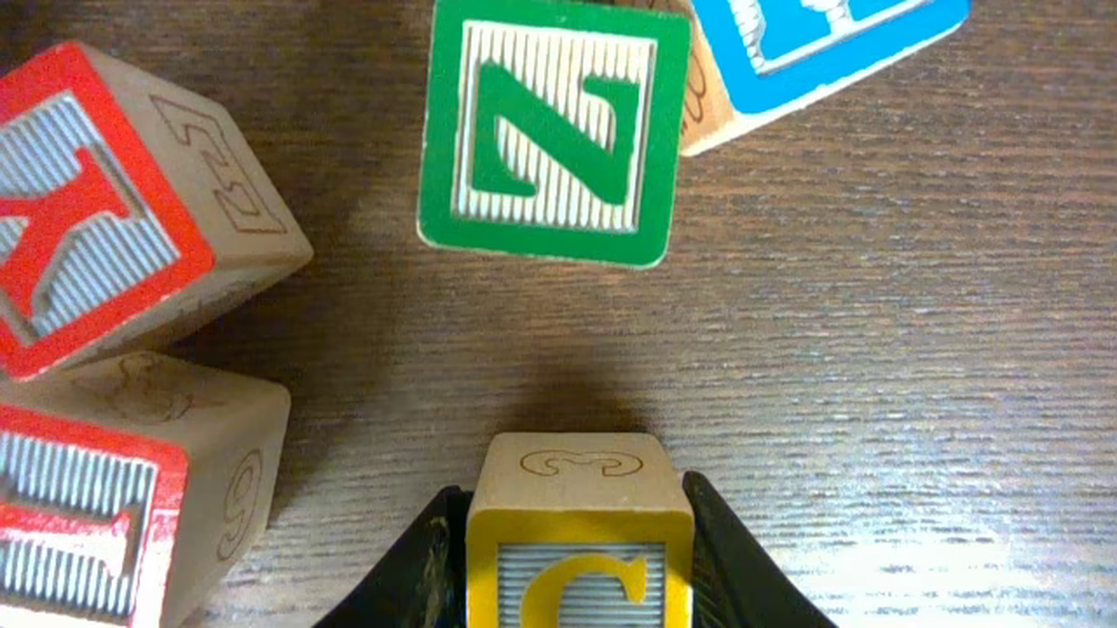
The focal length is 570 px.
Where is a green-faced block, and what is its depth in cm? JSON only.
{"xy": [555, 72], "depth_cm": 6.6}
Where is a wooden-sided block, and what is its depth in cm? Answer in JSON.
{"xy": [580, 529], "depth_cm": 7.5}
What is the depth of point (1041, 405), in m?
0.104
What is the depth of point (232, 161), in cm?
8.6
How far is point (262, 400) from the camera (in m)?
0.091
